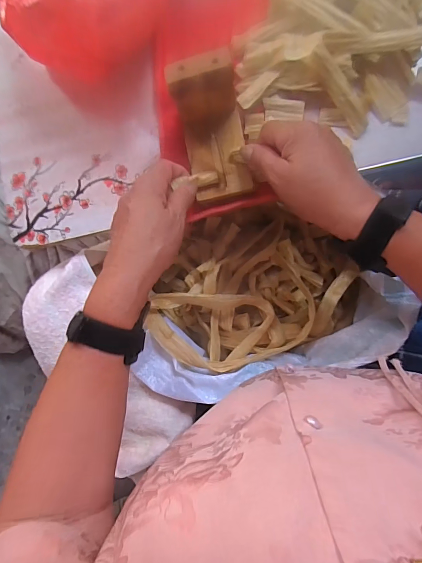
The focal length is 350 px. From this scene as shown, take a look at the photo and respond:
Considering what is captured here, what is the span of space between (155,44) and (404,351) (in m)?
0.433

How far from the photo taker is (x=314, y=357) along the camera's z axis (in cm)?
39.4

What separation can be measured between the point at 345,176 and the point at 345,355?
0.191m

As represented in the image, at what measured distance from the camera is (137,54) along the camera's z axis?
37.3 cm

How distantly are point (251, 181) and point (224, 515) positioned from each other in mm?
282

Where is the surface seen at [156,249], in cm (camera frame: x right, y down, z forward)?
(-4.5, -2.6, 28.4)

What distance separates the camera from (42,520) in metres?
0.239

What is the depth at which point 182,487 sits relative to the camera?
202mm

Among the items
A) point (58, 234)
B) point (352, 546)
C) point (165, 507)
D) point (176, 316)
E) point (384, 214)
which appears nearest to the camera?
point (352, 546)

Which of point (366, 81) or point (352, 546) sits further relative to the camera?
point (366, 81)

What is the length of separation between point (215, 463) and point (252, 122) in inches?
12.55

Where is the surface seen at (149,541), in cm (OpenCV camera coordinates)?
(-3.2, 13.3, 17.8)

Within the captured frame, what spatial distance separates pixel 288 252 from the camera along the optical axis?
17.19 inches

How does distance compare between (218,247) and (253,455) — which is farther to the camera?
(218,247)

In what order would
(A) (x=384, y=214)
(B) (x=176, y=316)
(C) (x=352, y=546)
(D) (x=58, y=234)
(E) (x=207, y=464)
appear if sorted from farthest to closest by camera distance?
(B) (x=176, y=316), (D) (x=58, y=234), (A) (x=384, y=214), (E) (x=207, y=464), (C) (x=352, y=546)

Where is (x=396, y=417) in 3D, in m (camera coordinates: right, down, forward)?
(0.127, 0.093, 0.236)

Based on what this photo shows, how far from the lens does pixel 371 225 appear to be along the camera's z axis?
0.866 feet

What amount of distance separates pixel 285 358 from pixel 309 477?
0.701 ft

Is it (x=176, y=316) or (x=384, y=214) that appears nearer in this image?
(x=384, y=214)

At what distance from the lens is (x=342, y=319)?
0.473 m

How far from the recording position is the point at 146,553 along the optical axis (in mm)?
172

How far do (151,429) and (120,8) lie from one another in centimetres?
44.6

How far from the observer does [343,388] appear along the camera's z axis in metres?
0.270
